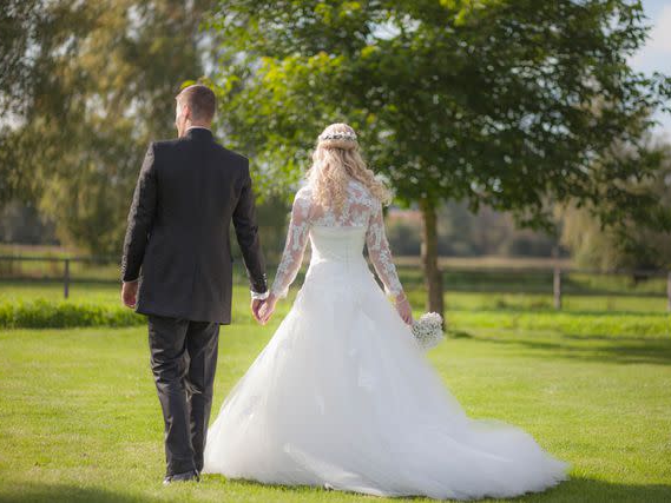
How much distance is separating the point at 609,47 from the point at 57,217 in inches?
755

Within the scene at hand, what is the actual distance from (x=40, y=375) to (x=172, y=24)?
20.9 metres

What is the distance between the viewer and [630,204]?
14.8 m

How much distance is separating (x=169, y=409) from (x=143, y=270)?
0.80 meters

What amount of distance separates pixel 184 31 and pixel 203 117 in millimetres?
24072

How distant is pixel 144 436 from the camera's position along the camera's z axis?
20.0 ft

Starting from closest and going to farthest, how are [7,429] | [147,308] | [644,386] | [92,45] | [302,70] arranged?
[147,308]
[7,429]
[644,386]
[302,70]
[92,45]

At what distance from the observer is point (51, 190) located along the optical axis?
86.3 feet

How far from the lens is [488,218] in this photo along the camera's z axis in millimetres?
65077

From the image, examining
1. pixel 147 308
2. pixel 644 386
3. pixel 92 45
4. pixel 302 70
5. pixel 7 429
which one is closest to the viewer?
pixel 147 308

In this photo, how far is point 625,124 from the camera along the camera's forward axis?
48.1ft

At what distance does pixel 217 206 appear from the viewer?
477cm

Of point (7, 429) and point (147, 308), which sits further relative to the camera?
point (7, 429)

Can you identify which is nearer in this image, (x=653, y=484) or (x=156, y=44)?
(x=653, y=484)

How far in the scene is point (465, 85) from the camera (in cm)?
1437

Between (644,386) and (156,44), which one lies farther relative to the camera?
(156,44)

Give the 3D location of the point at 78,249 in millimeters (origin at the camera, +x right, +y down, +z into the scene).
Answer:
(-8687, -80, 27832)

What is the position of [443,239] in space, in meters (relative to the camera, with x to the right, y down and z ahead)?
(8.30, -0.90, 62.77)

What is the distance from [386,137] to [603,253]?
1712 cm

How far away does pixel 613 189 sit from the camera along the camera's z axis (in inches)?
591

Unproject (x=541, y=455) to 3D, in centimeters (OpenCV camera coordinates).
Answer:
(126, 124, 500)

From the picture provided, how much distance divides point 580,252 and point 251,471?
27790 mm

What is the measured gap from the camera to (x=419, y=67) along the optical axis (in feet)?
44.3
